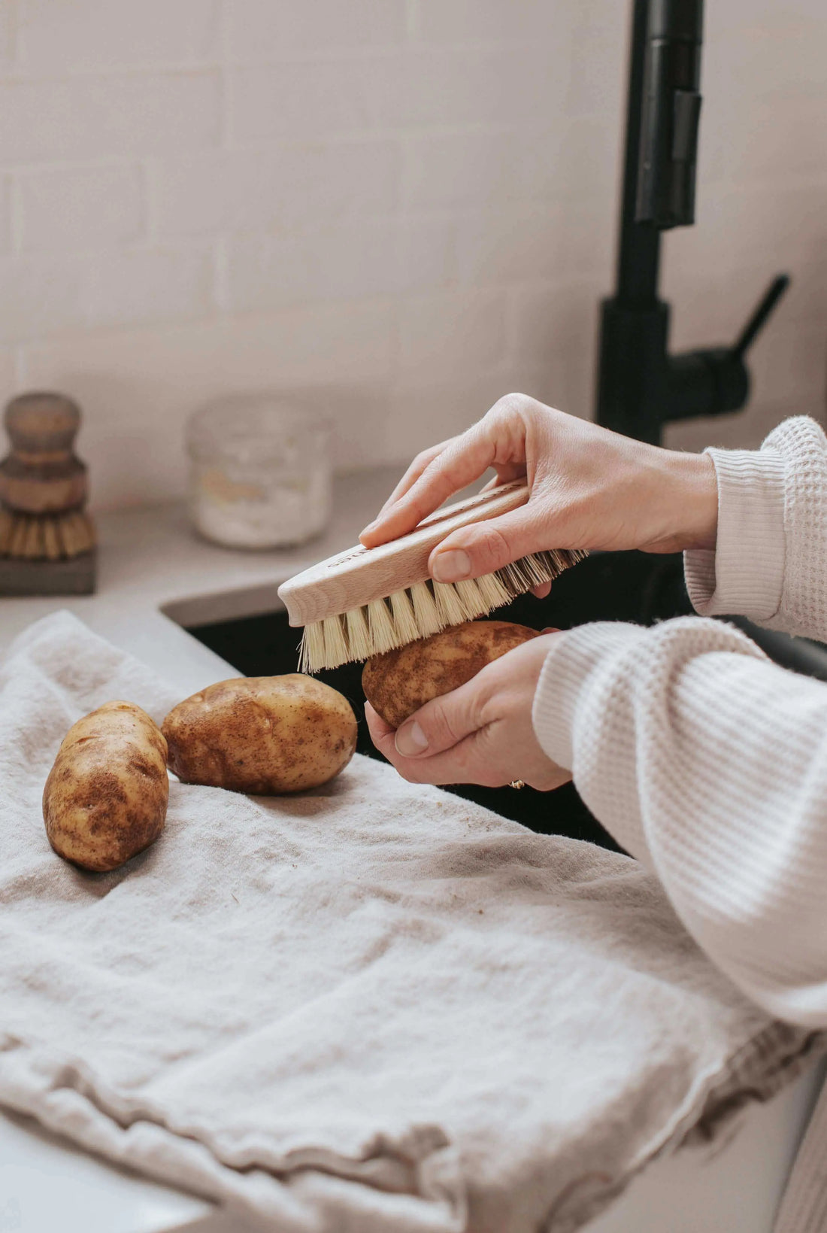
At full length, the potato at (262, 734) measures close to 101 millimeters.
Between the potato at (262, 734) and the glass jar at (258, 472), the one that lies farther from the camera is the glass jar.
The real-world width of the wooden vegetable brush at (404, 586) is close to 51 millimeters.
Judging from the image, the wooden vegetable brush at (404, 586) is about 154 millimeters long.
The real width of the potato at (262, 734) is roughly 62 millimeters.
The glass jar at (258, 472) measures 112 millimeters across.
